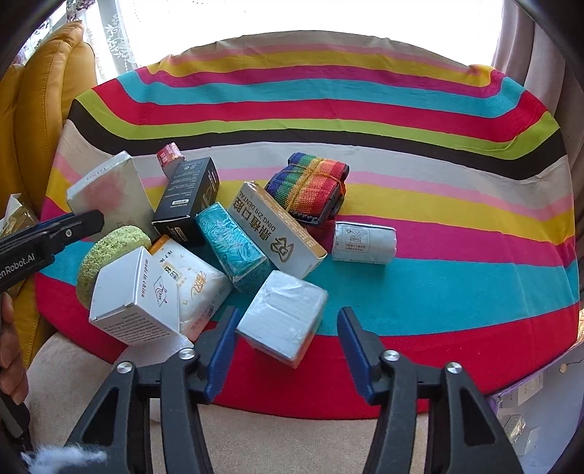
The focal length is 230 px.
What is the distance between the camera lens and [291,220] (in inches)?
6.02

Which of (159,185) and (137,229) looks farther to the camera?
(159,185)

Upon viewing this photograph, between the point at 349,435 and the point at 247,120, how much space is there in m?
0.420

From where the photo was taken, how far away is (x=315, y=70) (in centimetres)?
33.9

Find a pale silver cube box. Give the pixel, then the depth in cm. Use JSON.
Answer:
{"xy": [285, 321], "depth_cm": 11.4}

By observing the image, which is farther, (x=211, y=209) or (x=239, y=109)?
(x=239, y=109)

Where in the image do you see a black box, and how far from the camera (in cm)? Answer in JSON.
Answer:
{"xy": [190, 201], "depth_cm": 16.7}

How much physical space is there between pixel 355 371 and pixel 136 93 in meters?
0.577

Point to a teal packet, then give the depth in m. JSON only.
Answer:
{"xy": [234, 244], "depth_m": 0.148}

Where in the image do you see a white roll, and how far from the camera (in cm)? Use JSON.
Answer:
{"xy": [365, 243], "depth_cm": 14.9}

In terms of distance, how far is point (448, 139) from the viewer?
27.2cm

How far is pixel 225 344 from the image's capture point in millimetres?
91

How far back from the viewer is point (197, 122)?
1.076 feet

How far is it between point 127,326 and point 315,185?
0.162m

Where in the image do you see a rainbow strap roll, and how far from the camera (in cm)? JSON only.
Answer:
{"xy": [310, 186], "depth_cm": 17.2}

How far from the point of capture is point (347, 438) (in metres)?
0.102

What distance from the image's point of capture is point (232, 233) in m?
0.153

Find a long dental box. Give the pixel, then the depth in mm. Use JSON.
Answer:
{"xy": [277, 233], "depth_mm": 151}

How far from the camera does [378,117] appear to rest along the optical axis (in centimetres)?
30.5

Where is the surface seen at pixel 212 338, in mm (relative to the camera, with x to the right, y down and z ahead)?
(-33, 37, 90)

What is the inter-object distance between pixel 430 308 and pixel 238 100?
0.446 metres

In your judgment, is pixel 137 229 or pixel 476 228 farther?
pixel 476 228

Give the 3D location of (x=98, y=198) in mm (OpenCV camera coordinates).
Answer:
(-141, -40, 120)
